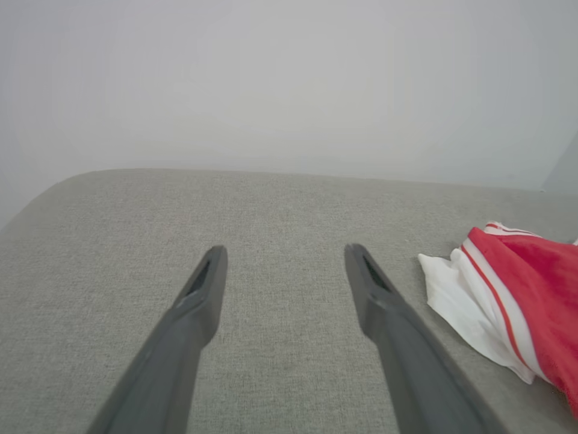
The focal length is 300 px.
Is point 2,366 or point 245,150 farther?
point 245,150

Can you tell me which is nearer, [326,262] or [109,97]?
[326,262]

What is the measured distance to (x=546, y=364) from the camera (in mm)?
195

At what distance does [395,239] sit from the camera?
1.020ft

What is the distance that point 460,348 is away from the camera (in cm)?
22.4

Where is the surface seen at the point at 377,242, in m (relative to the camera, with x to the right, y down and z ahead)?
(0.091, 0.026, 0.307)

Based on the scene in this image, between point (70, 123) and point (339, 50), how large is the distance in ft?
1.577

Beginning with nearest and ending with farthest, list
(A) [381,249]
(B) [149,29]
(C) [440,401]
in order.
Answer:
(C) [440,401] < (A) [381,249] < (B) [149,29]

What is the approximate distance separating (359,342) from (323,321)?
31 millimetres

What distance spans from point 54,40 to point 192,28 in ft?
0.691

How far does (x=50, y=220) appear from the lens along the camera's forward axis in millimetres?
324

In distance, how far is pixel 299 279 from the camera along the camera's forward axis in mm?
267

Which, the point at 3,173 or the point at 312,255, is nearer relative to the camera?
the point at 312,255

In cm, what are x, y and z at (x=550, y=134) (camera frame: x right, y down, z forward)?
(58.3, -18.3, 63.0)

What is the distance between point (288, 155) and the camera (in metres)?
0.584

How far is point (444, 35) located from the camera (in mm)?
481

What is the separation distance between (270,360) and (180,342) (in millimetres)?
162

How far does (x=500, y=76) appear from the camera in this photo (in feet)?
1.758

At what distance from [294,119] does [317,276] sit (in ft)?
1.182

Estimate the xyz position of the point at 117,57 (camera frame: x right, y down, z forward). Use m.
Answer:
(-0.271, -0.251, 0.445)

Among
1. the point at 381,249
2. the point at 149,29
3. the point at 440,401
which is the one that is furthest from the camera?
the point at 149,29

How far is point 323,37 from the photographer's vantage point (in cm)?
46.3

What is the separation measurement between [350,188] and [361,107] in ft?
0.752
